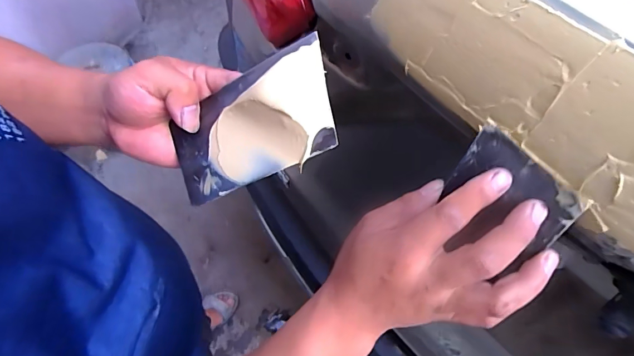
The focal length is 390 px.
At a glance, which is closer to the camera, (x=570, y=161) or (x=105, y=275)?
(x=570, y=161)

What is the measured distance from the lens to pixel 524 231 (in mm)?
230

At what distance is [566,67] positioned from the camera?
8.58 inches

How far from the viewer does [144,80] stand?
27.2cm

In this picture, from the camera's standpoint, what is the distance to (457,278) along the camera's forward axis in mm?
239

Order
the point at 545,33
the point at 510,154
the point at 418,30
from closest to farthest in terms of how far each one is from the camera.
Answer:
the point at 545,33
the point at 510,154
the point at 418,30

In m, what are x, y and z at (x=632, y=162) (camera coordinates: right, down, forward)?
(0.171, -0.008, 0.212)

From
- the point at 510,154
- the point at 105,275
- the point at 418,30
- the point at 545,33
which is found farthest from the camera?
the point at 105,275

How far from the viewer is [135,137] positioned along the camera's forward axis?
0.304 metres

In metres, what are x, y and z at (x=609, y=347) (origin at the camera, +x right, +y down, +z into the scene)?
(0.252, 0.146, 0.337)

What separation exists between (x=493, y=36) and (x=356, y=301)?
19.3 centimetres

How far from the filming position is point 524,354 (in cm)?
40.8

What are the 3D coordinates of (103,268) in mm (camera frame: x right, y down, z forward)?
(-170, 73, 313)

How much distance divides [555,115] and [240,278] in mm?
1304

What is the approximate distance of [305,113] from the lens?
246 millimetres

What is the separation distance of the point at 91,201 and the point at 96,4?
4.815 ft

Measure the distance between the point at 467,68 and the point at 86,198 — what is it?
0.326 m

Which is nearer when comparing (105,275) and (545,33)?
(545,33)

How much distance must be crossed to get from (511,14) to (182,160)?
0.242m

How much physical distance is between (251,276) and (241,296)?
7.4cm

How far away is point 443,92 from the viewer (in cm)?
27.8

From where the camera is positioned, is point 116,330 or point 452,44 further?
point 116,330

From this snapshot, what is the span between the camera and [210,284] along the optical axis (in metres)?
1.383
